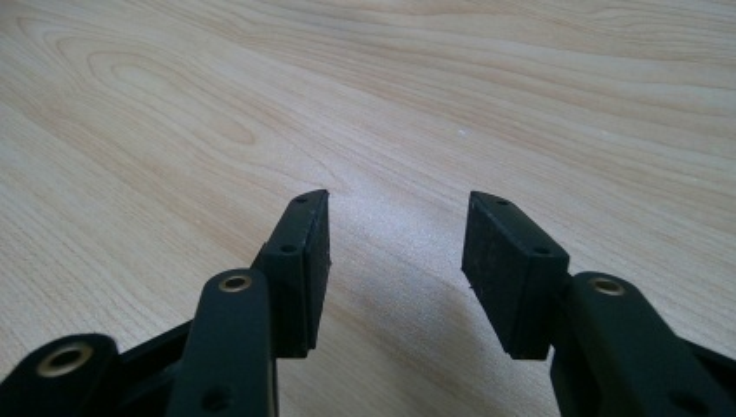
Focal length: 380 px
Q: am i right that the spot at [446, 225] is further from camera than the spot at [637, 101]
A: no
Q: Estimate the distance from the camera to the spot at [207, 108]. Answer in centimetres.
A: 17.4 cm
Q: Depth-wise, which is further back, the spot at [103, 32] or the spot at [249, 131]?
A: the spot at [103, 32]
Q: Depth of the spot at [542, 122] from the viewer? Answer in centimetres.
A: 15.3 cm
Q: Tell me the distance from the viewpoint to the spot at [334, 178]. Answer in centimetres.
A: 14.7 cm
